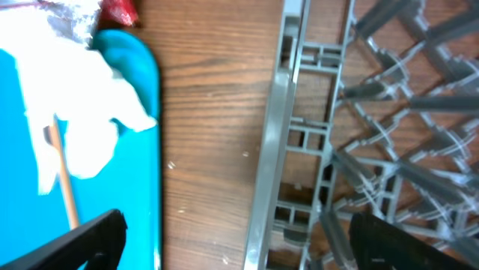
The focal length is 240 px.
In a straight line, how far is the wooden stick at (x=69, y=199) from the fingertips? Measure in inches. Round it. 11 inches.
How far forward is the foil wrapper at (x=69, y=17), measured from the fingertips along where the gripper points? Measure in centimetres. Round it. About 15 centimetres, forward only.
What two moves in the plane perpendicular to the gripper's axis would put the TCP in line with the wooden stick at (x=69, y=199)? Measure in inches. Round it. Move 8 inches left and 5 inches down.
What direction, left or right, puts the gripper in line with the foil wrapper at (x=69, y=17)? That's left.
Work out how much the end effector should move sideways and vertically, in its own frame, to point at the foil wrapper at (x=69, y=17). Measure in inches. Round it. Shift 6 inches left and 3 inches up.
